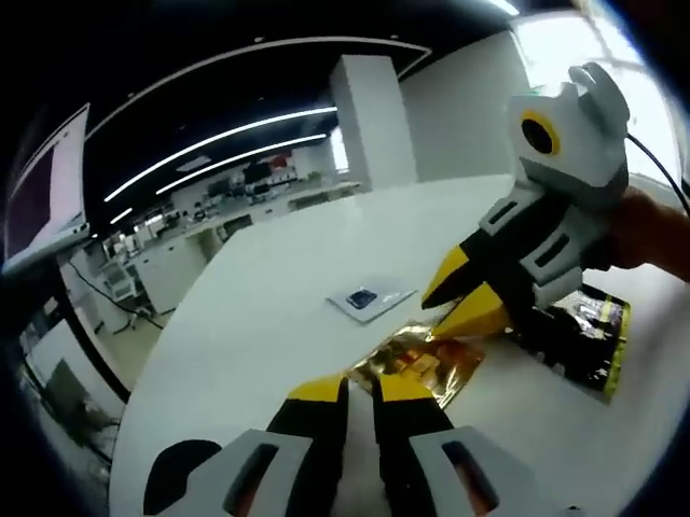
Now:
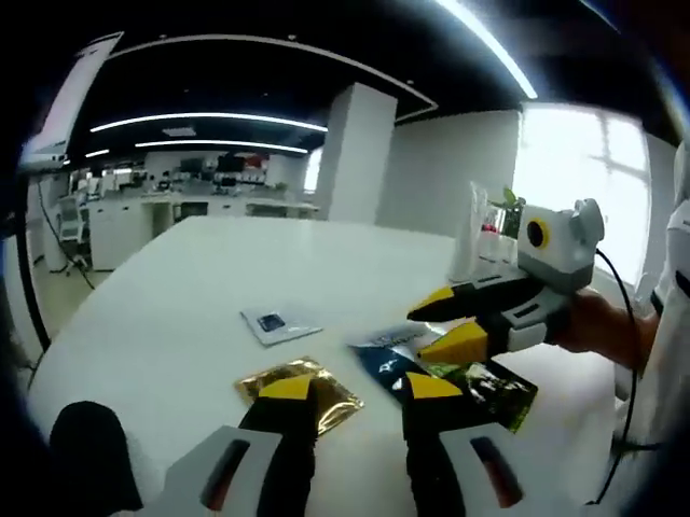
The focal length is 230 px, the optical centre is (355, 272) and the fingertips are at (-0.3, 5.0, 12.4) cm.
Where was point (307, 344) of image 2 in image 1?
[406, 309]
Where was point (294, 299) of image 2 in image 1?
[372, 272]
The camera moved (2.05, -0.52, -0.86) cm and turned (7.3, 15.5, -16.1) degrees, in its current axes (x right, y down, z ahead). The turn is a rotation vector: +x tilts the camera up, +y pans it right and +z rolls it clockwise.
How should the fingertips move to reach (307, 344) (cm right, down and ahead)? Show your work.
In image 1: (406, 309)
Lens distortion: too large to triangulate
Depth by eye ≈ 18.5 cm
Right of the camera ≈ -4.1 cm
Down from the camera ≈ 6.1 cm
Offset = (right, down, depth) - fingertips = (-4.1, 6.1, 18.5) - (-0.3, 5.0, 12.4) = (-3.8, 1.1, 6.1) cm
Between the fingers? no
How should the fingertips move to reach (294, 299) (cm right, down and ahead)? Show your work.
In image 1: (372, 272)
Lens distortion: too large to triangulate
Depth by eye ≈ 25.6 cm
Right of the camera ≈ -7.0 cm
Down from the camera ≈ 3.2 cm
Offset = (right, down, depth) - fingertips = (-7.0, 3.2, 25.6) - (-0.3, 5.0, 12.4) = (-6.7, -1.8, 13.2) cm
Between the fingers? no
